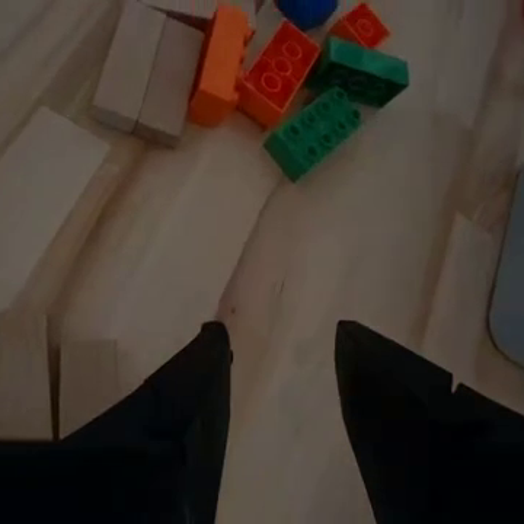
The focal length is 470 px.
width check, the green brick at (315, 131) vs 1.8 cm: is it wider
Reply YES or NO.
YES
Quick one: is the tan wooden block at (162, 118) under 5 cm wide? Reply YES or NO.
YES
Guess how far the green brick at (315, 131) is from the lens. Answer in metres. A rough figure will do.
About 0.30 m
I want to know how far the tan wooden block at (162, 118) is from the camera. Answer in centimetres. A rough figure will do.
About 26 cm
